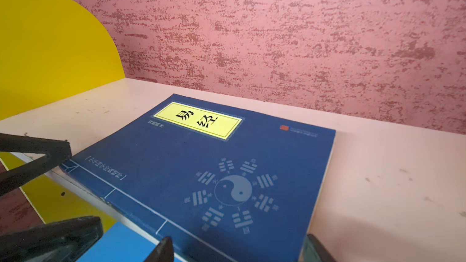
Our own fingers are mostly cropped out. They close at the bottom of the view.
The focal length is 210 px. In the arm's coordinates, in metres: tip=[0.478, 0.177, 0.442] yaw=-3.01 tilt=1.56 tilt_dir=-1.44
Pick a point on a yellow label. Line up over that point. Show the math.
Yellow label: pixel (199, 120)
Spot straight below the gripper: (236, 258)
Gap right in the image: about -0.036 m
Gap up in the image: about 0.124 m
Image right, in the arm's axes = (cos(yaw), sin(yaw)) = (cos(-3.01), sin(-3.01)) = (-0.991, -0.131)
Image up, in the arm's axes = (-sin(yaw), cos(yaw)) = (0.131, -0.991)
Move = gap right * image right + gap up * image up = -0.036 * (-0.991, -0.131) + 0.124 * (0.131, -0.991) = (0.052, -0.118) m
Target = tip + move = (0.478, 0.177) + (0.052, -0.118) = (0.530, 0.059) m
Length of the move = sqrt(0.052^2 + (-0.118)^2) = 0.129 m
Already lined up (within 0.02 m)? 0.129 >= 0.02, so no
